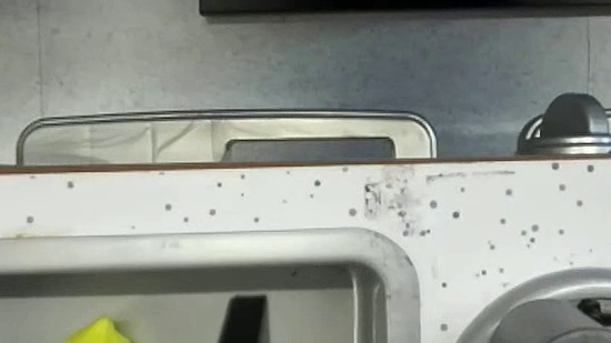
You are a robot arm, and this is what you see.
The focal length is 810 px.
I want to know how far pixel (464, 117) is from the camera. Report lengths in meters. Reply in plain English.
The camera is separated from pixel (464, 117) by 0.892 meters.
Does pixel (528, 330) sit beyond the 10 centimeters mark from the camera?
Yep.
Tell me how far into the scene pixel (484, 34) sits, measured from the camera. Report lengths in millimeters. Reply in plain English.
The distance between the lens and pixel (484, 34) is 898 millimeters.
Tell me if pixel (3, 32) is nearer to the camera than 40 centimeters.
Nope.
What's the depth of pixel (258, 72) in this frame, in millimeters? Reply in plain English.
The distance from the camera to pixel (258, 72) is 906 millimeters.
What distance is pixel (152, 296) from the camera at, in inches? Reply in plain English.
In camera coordinates, pixel (152, 296) has a depth of 15.5 inches.
